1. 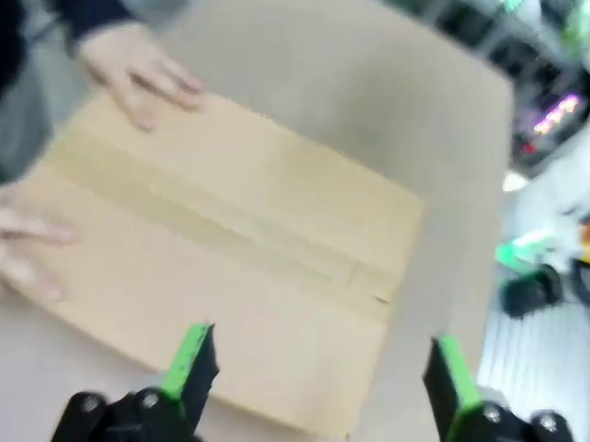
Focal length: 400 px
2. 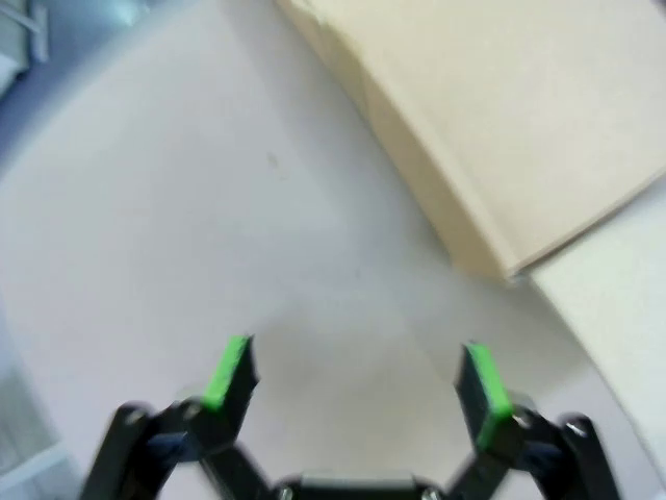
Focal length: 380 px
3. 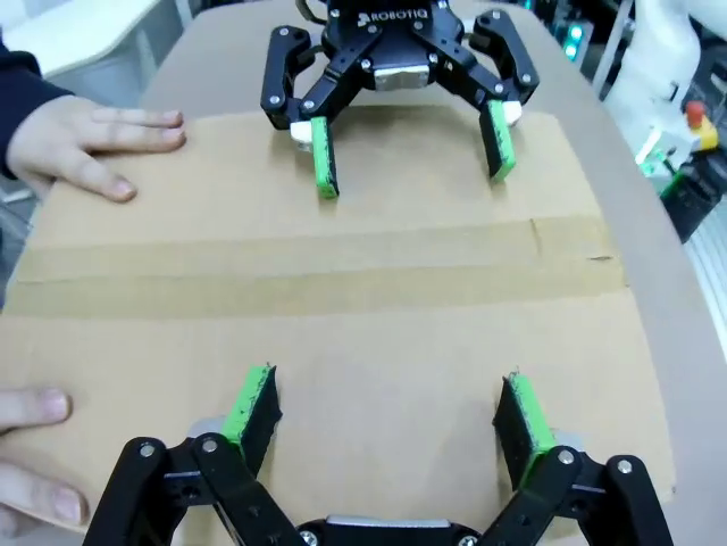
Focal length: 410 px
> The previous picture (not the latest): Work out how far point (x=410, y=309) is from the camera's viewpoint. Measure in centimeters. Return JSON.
{"estimate_cm": 22.8}
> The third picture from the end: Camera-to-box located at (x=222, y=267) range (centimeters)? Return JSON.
{"estimate_cm": 31.7}
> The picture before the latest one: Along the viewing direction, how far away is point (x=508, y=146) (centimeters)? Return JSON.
{"estimate_cm": 11.8}
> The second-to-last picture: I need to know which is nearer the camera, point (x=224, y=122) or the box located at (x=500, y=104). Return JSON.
{"estimate": "box located at (x=500, y=104)"}
